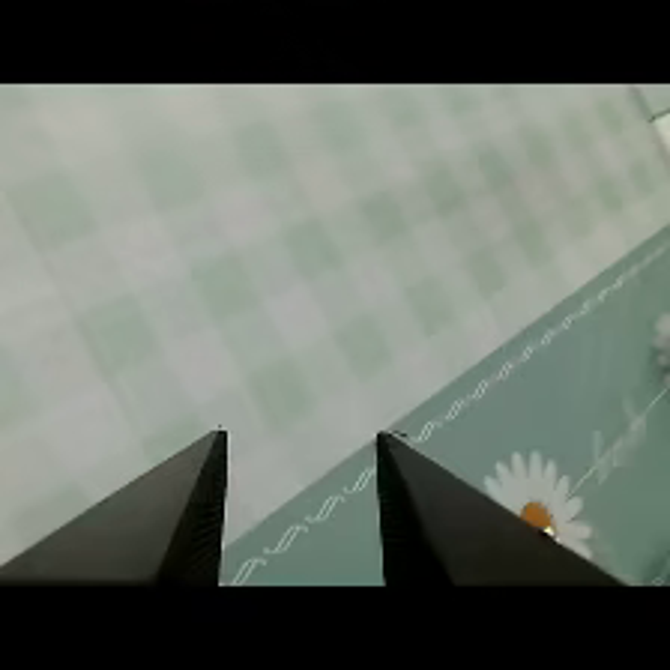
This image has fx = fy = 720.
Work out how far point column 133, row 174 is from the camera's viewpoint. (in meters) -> 0.437 meters
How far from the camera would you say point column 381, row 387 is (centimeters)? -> 50.2 centimeters
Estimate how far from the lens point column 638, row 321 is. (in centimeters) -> 68.9 centimeters
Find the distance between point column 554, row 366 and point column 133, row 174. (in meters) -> 0.375 meters
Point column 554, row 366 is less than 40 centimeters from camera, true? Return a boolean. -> false
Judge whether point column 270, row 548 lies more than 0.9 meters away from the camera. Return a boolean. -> false
